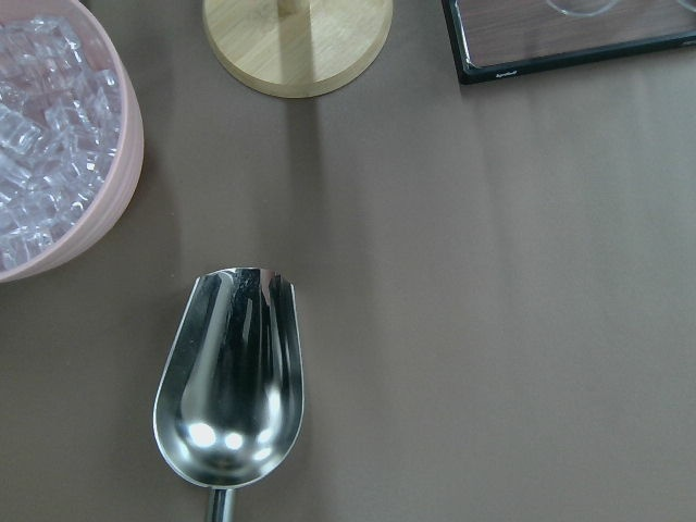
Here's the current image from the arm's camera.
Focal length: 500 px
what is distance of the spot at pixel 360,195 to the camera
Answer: Depth: 37.8 cm.
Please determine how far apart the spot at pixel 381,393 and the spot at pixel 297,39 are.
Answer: I'd say 27.2 cm.
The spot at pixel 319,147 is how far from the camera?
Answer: Roughly 38.4 cm.
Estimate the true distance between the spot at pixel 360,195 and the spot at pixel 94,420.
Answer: Around 25.4 cm.
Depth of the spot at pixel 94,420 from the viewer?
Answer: I'd say 36.4 cm.
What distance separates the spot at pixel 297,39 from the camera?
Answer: 38.4 cm from the camera.
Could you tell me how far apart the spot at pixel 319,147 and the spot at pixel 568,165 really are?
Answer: approx 18.7 cm
